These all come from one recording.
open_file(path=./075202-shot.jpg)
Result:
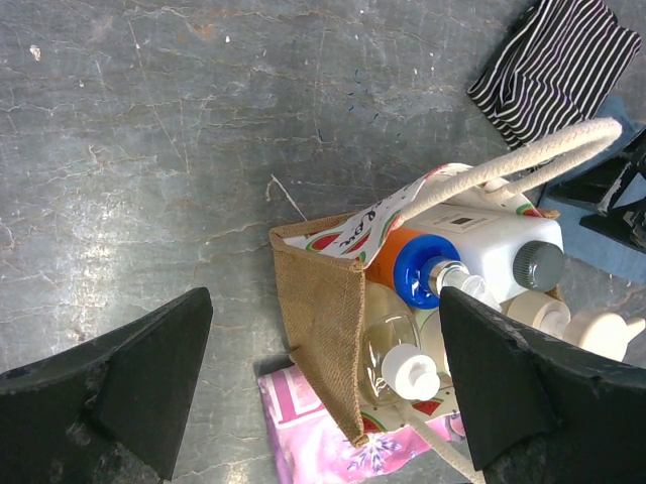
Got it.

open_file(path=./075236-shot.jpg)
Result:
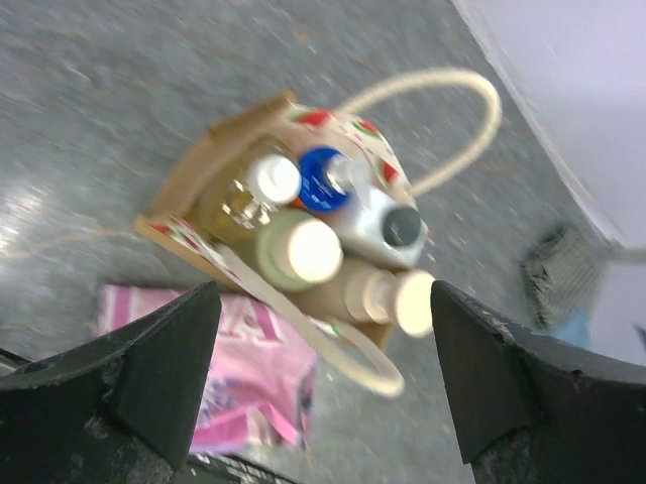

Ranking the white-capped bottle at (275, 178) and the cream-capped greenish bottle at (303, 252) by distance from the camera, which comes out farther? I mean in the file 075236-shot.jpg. The cream-capped greenish bottle.
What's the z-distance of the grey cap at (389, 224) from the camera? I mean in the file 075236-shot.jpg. 31.7 centimeters.
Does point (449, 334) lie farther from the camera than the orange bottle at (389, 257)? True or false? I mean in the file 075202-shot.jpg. False.
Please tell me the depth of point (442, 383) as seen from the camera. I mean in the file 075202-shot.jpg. 29.4 centimeters.
